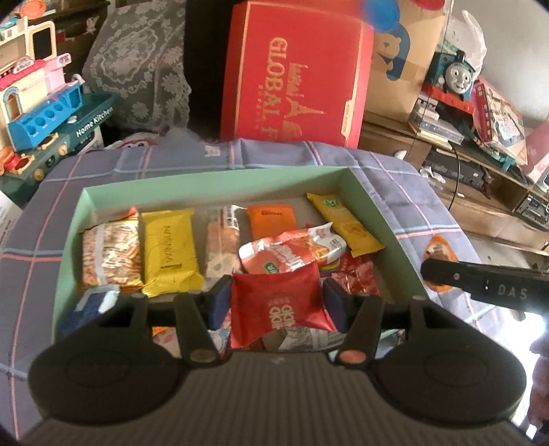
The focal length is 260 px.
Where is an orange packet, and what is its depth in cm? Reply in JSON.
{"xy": [269, 220], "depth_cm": 31.7}
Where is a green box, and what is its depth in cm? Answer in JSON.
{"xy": [100, 203], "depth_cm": 28.5}
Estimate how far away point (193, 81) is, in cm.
70.6
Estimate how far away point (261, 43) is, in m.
0.47
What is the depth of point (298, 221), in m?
0.35
